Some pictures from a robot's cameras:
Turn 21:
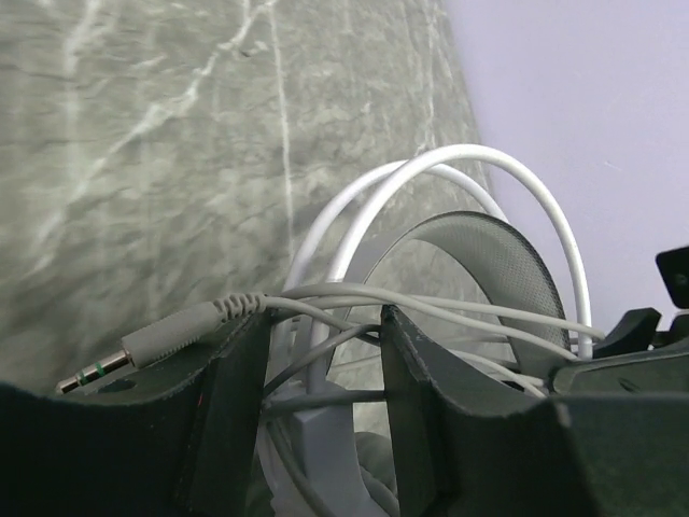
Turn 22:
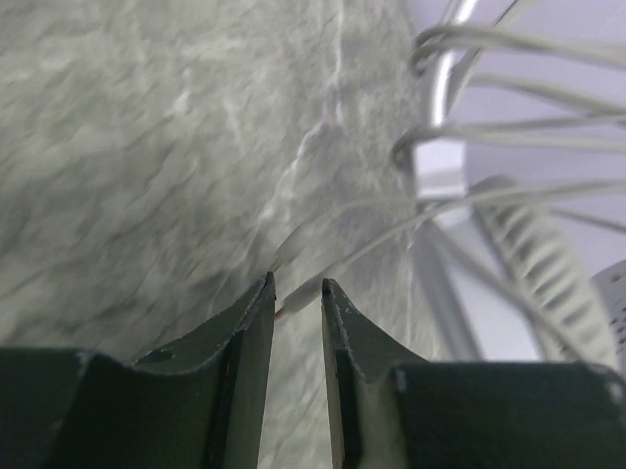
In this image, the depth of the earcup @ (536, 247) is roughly 5.3 inches.
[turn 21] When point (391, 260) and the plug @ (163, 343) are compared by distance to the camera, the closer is the plug @ (163, 343).
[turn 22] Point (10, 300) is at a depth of 4.6 inches.
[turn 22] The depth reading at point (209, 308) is 6.7 inches.
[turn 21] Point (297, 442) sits 5.1 inches from the camera.
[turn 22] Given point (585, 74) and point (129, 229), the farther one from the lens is point (585, 74).
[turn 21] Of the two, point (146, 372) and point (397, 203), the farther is point (397, 203).
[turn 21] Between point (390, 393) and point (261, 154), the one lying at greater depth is point (261, 154).
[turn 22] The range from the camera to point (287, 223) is 8.4 inches.
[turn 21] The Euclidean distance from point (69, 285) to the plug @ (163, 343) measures 2.2 inches.
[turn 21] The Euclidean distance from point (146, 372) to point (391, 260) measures 9.2 inches.
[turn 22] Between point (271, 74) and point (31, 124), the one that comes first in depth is point (31, 124).
